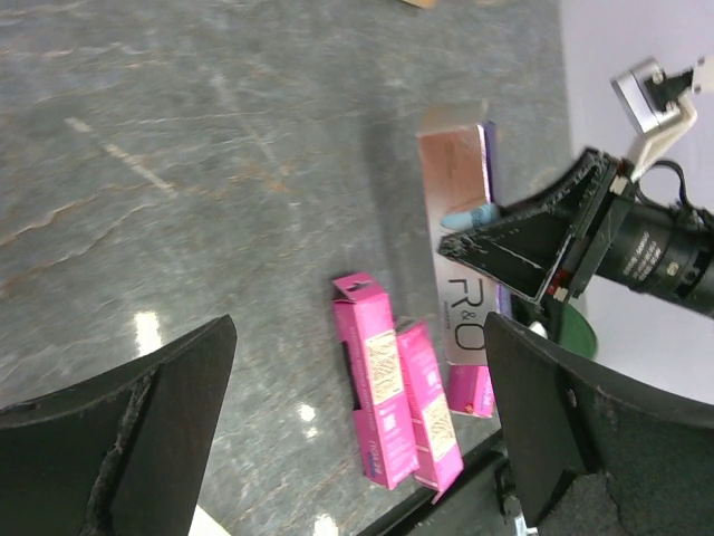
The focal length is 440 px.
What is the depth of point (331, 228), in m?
0.366
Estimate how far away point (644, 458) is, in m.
0.064
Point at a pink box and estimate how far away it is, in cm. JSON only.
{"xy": [437, 447], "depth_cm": 40.2}
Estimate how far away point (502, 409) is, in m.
0.129
